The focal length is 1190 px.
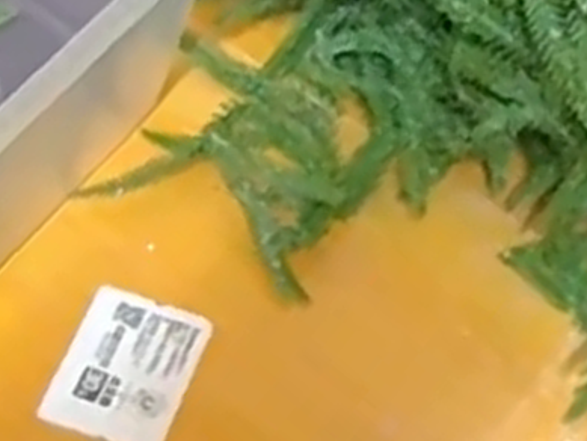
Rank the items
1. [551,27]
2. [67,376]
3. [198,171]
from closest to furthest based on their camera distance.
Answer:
1. [551,27]
2. [67,376]
3. [198,171]

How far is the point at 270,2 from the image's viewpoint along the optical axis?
0.528 m

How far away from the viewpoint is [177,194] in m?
0.497

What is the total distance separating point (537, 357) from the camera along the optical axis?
1.482 feet

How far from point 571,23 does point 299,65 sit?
0.138 meters

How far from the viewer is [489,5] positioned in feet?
1.445

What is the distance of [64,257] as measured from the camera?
47.8 centimetres

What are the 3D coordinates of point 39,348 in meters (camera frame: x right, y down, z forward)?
(-0.098, 0.049, 0.459)

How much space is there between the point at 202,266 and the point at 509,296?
12.2 cm

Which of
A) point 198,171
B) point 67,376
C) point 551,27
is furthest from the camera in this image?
point 198,171

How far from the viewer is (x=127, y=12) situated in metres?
0.369

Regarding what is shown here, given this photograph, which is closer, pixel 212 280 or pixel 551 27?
pixel 551 27

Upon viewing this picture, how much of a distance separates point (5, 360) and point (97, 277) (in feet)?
0.159

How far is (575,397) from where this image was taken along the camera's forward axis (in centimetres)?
44.3

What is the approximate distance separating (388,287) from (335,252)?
2.6cm

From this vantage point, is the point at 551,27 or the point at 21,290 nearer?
the point at 551,27

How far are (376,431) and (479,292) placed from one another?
7.1 cm

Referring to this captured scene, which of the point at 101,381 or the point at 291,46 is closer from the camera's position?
the point at 101,381

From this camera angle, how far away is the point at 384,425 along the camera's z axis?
44.0 cm

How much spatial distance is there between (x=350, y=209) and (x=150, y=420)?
118mm

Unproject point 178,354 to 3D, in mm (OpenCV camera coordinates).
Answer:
(-44, 51, 457)

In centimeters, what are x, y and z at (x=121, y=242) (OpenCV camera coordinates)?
(-7.0, 0.9, 48.4)

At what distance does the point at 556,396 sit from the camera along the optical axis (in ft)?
1.457
